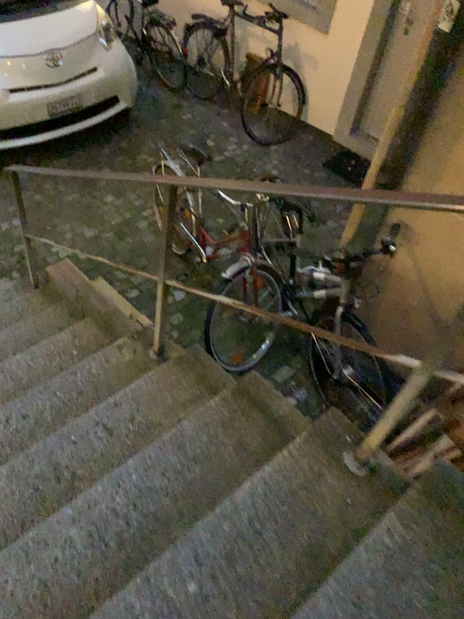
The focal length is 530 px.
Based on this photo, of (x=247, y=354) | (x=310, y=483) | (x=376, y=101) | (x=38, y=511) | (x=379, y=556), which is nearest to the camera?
(x=379, y=556)

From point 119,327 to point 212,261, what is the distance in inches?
49.1

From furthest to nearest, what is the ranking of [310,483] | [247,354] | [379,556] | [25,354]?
[247,354]
[25,354]
[310,483]
[379,556]

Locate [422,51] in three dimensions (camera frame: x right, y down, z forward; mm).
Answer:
(785, -1065, 2175)

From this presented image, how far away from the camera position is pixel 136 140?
15.4 ft

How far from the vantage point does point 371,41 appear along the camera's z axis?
4.31m

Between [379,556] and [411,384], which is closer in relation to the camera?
[379,556]

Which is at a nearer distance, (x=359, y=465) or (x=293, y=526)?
(x=293, y=526)

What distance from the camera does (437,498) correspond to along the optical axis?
4.34ft

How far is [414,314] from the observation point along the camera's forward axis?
288 cm

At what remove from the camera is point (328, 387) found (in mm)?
2910

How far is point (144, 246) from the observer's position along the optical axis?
393cm

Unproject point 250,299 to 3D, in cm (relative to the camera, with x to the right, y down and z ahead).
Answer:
(11, -6, 314)

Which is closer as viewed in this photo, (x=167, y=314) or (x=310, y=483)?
(x=310, y=483)

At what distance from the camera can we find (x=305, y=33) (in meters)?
4.63

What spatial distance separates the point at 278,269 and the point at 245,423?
1.73 m

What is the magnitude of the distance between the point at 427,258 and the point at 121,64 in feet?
10.7

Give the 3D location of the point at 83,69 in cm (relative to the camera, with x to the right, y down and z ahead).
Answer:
(-120, -194, 426)

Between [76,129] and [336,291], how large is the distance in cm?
267

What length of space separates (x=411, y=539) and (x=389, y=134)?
5.75 ft

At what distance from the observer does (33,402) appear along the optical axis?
7.01ft

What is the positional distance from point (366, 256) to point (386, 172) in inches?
16.3

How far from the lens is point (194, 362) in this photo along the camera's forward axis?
2.17 metres
